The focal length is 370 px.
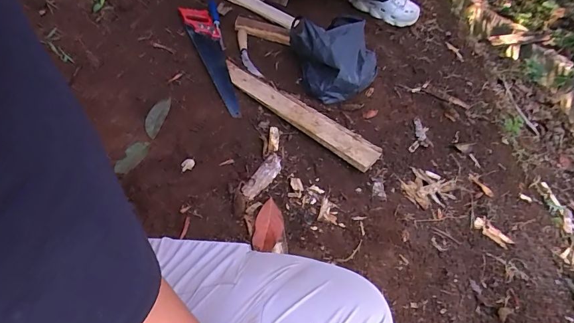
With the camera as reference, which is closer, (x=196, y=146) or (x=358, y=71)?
(x=196, y=146)

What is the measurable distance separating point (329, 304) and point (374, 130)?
628mm

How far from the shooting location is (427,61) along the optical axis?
134.7 centimetres

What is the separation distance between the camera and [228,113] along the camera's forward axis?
0.926 m

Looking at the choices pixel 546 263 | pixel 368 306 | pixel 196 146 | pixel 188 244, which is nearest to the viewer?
pixel 368 306

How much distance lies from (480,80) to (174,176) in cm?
125.5

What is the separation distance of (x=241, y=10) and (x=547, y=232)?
3.806ft

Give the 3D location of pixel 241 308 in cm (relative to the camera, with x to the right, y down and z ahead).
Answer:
(-5.0, 15.8, 40.1)

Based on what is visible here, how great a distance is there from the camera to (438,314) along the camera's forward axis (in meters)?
0.657

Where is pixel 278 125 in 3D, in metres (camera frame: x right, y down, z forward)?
(-0.022, -0.088, 0.921)

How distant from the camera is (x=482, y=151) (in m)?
1.040

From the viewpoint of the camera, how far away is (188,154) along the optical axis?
0.808 metres

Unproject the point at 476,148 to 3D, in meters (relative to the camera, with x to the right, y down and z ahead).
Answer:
(0.527, -0.036, 1.036)

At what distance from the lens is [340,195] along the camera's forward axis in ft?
2.604

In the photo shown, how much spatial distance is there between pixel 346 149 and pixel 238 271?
482mm

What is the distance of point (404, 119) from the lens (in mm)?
1027

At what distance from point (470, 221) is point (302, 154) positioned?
41.2 cm

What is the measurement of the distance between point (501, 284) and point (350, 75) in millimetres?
605

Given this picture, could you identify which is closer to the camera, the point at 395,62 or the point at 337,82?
the point at 337,82

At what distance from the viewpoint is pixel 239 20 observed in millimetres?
1229

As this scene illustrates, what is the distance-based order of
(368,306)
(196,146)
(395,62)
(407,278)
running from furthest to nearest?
1. (395,62)
2. (196,146)
3. (407,278)
4. (368,306)

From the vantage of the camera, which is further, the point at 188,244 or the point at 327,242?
the point at 327,242

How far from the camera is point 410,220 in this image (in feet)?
2.553
